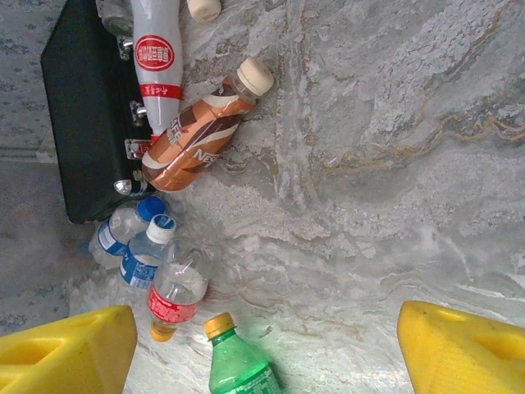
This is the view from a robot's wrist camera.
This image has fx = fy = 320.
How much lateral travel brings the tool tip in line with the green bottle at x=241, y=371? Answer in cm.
Left: 2.1 cm.
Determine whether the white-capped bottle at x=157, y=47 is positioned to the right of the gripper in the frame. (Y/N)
N.
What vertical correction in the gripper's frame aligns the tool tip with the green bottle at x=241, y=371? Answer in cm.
Down: 20.0 cm.
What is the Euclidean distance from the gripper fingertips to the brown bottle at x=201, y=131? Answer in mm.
Roughly 235 mm.
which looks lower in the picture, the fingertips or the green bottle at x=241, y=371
The green bottle at x=241, y=371.
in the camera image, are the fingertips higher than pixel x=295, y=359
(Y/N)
Y.
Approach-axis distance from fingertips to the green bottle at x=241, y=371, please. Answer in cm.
Roughly 12.9 cm.
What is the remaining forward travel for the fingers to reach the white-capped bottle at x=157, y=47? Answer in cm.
Roughly 31.5 cm.
